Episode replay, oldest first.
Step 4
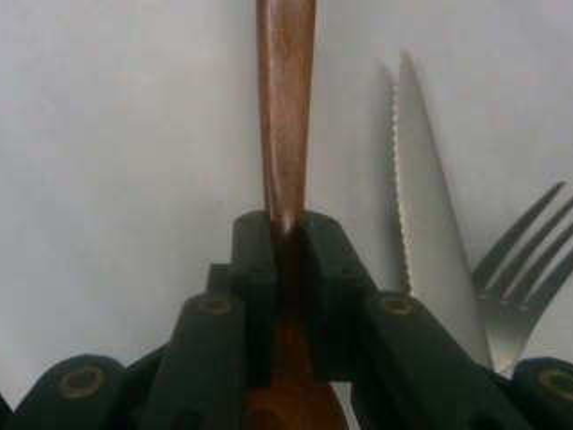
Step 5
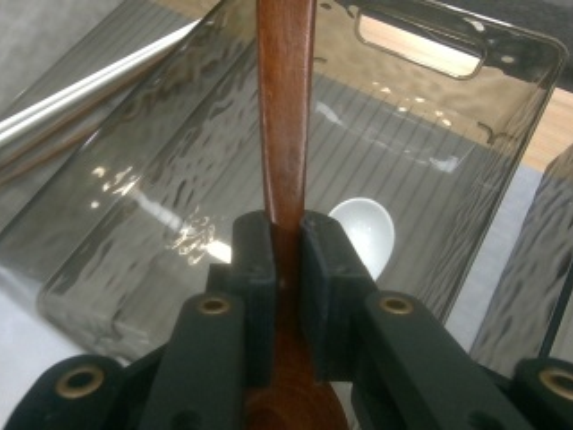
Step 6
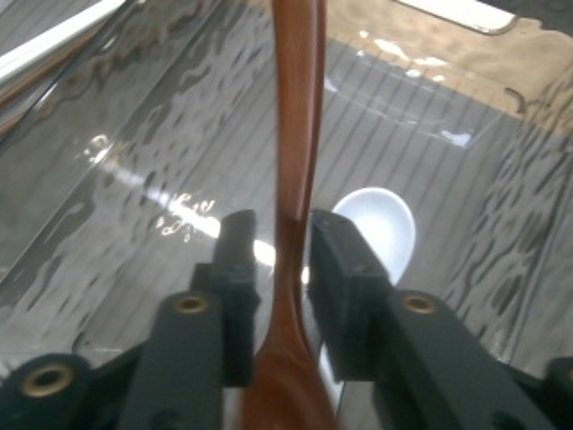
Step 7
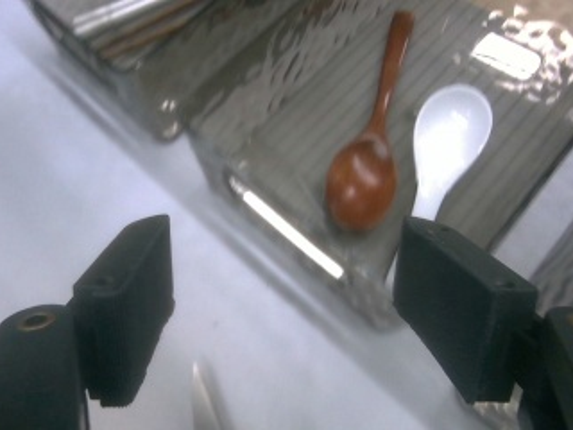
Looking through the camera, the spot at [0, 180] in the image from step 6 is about 6 in away.
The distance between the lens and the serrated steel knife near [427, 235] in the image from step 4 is 5 in.
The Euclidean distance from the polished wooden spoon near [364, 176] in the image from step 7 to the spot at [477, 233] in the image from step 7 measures 3 in.
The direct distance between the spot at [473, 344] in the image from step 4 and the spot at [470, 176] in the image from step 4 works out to 2 in.
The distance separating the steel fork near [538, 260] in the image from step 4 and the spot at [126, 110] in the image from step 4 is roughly 6 in.
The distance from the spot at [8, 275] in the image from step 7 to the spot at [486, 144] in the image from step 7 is 13 in.
